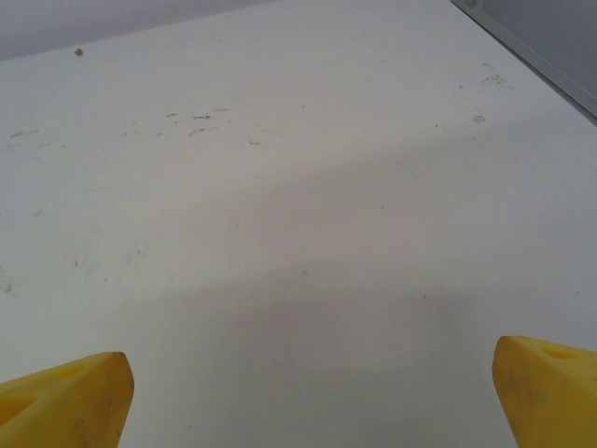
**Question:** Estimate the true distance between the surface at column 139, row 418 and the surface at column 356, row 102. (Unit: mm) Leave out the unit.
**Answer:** 223

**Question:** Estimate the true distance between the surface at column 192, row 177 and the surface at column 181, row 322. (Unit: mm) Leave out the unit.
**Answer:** 96

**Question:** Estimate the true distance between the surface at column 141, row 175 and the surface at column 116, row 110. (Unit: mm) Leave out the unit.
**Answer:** 87

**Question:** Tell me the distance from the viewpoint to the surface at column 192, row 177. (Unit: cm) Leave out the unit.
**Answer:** 22.7

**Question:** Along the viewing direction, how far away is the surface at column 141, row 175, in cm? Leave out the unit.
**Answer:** 23.3

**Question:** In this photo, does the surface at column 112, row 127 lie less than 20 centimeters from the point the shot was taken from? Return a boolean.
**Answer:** false

